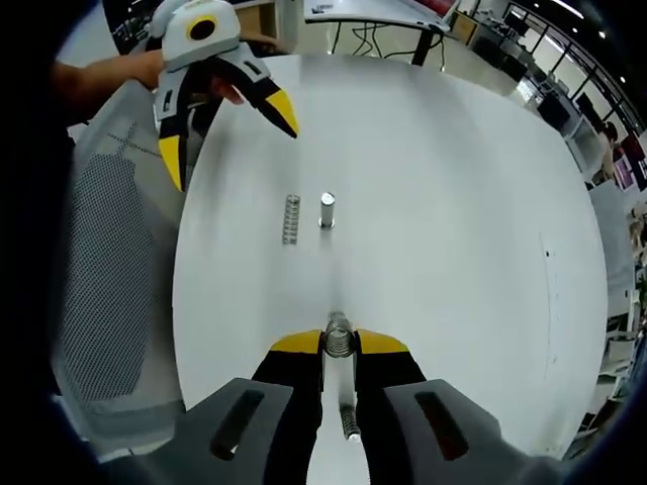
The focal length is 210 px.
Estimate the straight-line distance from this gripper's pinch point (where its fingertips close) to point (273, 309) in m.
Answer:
0.097

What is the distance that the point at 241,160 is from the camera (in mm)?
254

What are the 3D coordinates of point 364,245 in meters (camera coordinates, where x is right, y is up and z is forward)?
(0.035, -0.006, 0.225)

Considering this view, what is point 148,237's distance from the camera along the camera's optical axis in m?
0.205

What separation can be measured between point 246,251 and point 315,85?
1.017 ft

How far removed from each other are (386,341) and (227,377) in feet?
0.617

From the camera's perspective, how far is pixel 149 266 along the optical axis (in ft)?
0.664

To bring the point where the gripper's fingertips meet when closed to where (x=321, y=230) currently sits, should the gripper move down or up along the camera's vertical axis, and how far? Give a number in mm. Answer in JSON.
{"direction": "up", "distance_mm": 71}

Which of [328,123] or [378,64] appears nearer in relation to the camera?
[328,123]

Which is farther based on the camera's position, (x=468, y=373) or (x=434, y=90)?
(x=434, y=90)

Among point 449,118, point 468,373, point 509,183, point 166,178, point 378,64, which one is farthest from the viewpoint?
point 378,64

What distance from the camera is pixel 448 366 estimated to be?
185 millimetres

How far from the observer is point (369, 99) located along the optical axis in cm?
30.4

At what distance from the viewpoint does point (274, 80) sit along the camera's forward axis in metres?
0.318

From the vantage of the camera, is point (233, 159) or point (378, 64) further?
point (378, 64)

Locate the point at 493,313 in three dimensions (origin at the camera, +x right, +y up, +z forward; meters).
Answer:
(0.208, -0.096, 0.205)

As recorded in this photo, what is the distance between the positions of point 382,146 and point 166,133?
25.7cm

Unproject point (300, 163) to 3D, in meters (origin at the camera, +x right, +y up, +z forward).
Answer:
(-0.038, 0.095, 0.254)

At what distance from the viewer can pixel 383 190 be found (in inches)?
9.72

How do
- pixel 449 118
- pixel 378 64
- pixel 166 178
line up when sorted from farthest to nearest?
pixel 378 64 → pixel 449 118 → pixel 166 178

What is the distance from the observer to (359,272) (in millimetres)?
216

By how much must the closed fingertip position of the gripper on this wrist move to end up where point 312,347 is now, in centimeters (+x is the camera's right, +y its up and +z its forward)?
(-1.3, 1.0, -3.3)

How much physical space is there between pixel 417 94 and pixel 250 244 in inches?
15.59

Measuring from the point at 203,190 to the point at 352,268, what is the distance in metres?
0.211

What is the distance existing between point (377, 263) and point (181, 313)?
0.230 meters

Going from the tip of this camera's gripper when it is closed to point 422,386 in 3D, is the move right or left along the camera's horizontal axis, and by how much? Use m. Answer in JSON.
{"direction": "right", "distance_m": 0.025}

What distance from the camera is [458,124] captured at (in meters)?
0.304
